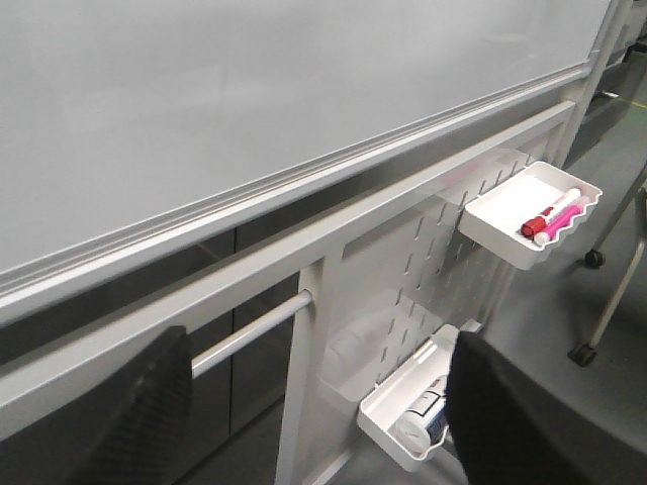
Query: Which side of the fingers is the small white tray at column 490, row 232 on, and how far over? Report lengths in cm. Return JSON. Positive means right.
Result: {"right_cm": 18}
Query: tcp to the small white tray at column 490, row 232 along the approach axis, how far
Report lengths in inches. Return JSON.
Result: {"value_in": 15}
